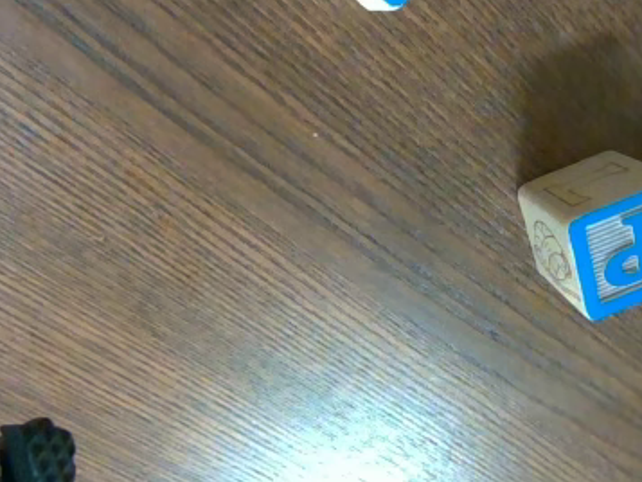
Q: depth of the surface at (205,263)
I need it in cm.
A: 16.1 cm.
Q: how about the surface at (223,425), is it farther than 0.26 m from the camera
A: No.
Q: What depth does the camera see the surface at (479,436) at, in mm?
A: 191 mm.
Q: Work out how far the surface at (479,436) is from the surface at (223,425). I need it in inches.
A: 3.3 in.
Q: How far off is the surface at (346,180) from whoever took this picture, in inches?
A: 6.2 in.
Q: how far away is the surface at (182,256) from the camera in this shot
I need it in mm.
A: 160 mm.
